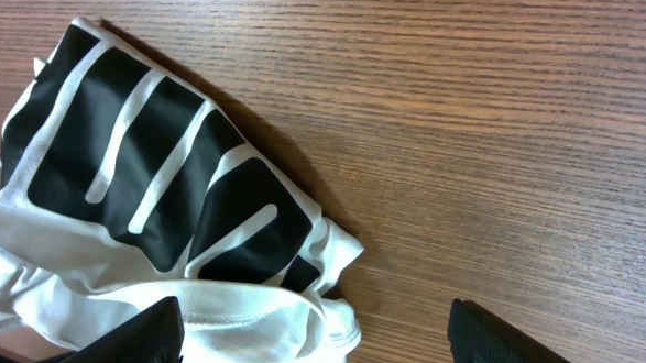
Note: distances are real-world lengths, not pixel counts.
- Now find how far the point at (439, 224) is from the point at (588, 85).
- 8.1 centimetres.
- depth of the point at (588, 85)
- 12.8 centimetres.
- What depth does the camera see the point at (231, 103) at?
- 17.5 centimetres.
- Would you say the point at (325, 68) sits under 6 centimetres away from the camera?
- No.
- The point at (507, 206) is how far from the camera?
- 15.6 centimetres.
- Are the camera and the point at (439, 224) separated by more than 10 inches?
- No.
